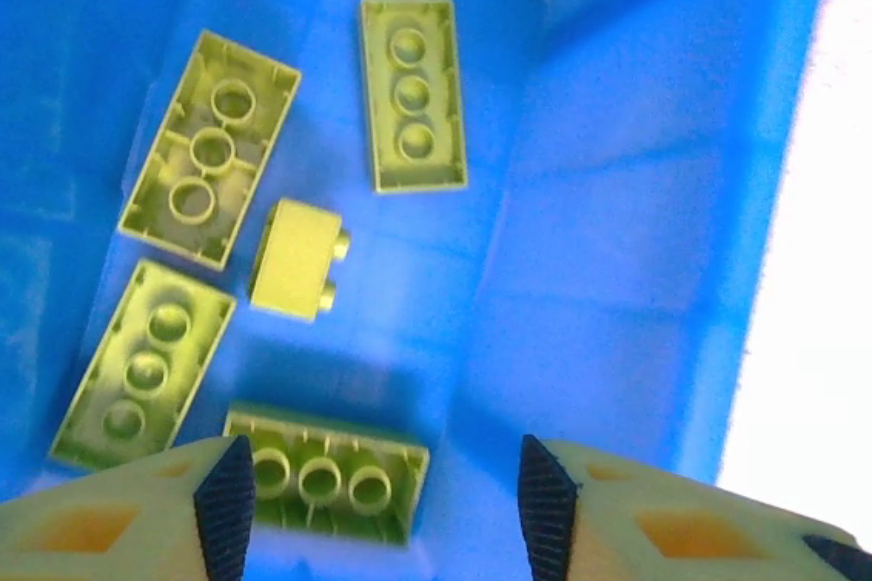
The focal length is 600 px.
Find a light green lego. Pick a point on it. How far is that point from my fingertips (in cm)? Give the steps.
Where the fingertips would meet: at (387, 469), depth ≈ 9.3 cm
Light green lego: at (140, 381), depth ≈ 18.4 cm
Ahead = object depth − fingertip depth = 18.4 − 9.3 = 9.1 cm
Right of the fingertips ≈ -7.5 cm
Down from the fingertips ≈ 0.7 cm
Total distance = √(ahead² + right² + down²) = √(9.1² + (-7.5)² + 0.7²) = 11.8 cm
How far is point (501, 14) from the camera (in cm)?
21.8
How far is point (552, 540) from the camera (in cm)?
7.8
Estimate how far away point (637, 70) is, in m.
0.158
